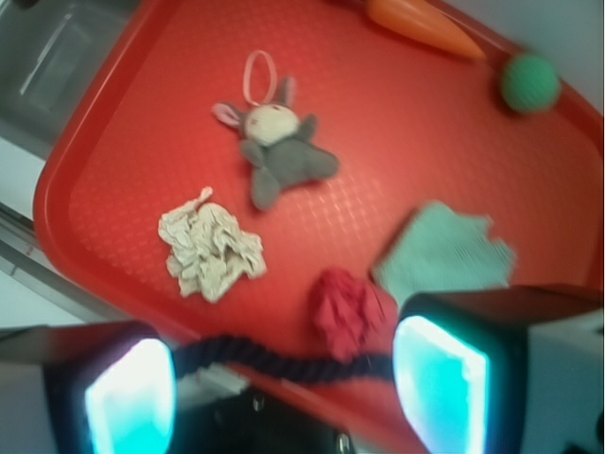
depth from camera for pixel (x=261, y=61)
Answer in a sentence.
=> The camera is separated from pixel (x=261, y=61) by 21.9 cm.
How much distance separates the camera from the paper @ (x=210, y=250)? Answer in a sentence.
=> The paper @ (x=210, y=250) sits 19.9 cm from the camera.
Check whether the distance from the camera to pixel (x=177, y=159) is below 50 cm. Reply YES or NO.
=> YES
Pixel (x=302, y=353) is how far from the camera? Answer in a sentence.
=> Pixel (x=302, y=353) is at a depth of 20.4 cm.
How far off is pixel (x=547, y=265) from whoever took this picture? Answer in a sentence.
=> From where the picture was taken, pixel (x=547, y=265) is about 21.5 cm away.
